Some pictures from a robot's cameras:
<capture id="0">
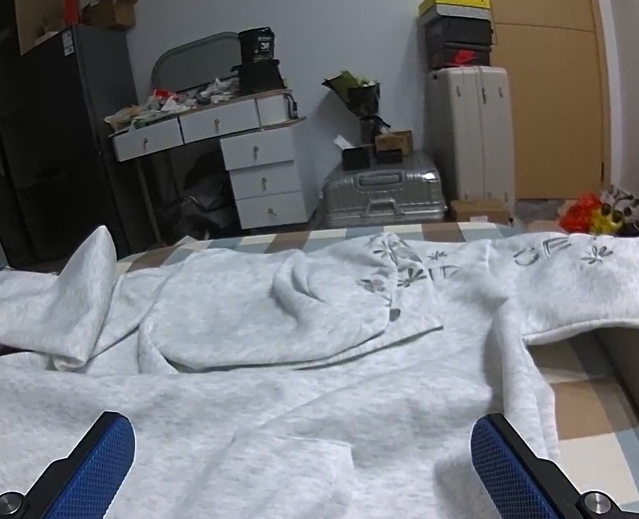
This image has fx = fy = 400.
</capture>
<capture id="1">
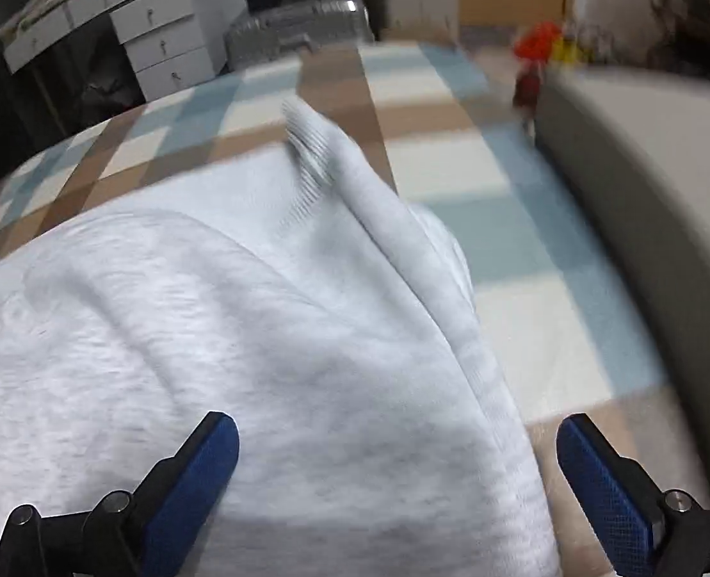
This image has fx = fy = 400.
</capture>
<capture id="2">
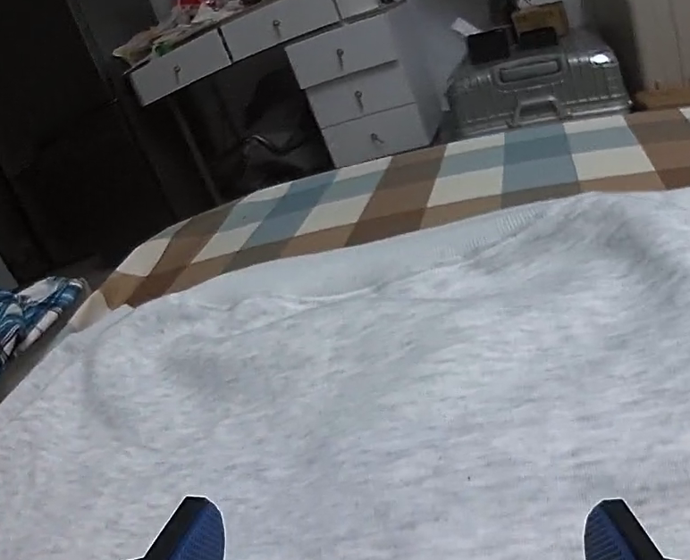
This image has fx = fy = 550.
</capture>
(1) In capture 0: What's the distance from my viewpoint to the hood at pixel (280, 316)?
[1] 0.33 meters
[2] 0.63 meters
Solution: 1
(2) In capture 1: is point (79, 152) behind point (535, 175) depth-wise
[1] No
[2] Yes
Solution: 2
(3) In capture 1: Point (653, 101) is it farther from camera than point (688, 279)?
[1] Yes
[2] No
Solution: 1
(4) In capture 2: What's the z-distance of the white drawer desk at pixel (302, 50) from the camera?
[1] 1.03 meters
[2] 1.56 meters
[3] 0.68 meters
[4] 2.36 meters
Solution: 2
